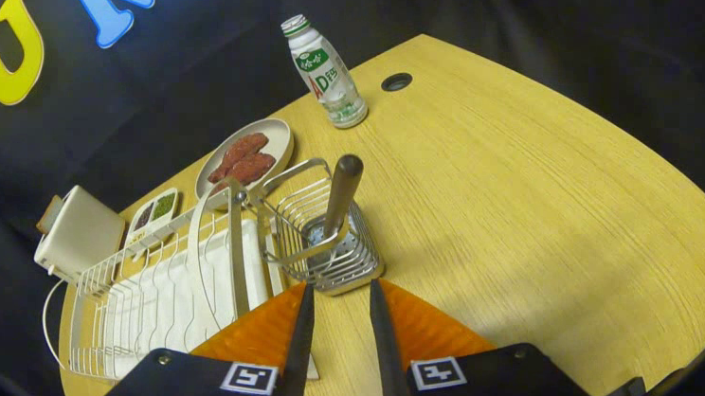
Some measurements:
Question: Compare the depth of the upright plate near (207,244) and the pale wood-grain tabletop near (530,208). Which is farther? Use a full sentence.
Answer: Comparing the upright plate near (207,244) with the pale wood-grain tabletop near (530,208), the object at greater depth is the upright plate.

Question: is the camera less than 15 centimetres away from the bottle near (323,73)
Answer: no

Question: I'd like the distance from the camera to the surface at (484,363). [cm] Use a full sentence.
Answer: From the viewpoint of this photo, the surface at (484,363) is 7.1 centimetres away.

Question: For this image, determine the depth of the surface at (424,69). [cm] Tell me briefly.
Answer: The camera depth at the surface at (424,69) is 47.5 centimetres.

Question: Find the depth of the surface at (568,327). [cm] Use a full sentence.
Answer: From where the picture was taken, the surface at (568,327) is about 15.2 centimetres away.

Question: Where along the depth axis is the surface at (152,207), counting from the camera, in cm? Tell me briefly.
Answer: The depth of the surface at (152,207) is 56.1 centimetres.

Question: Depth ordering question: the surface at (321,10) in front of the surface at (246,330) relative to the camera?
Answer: no

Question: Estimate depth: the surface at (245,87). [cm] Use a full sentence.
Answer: The distance from the camera to the surface at (245,87) is 58.2 centimetres.

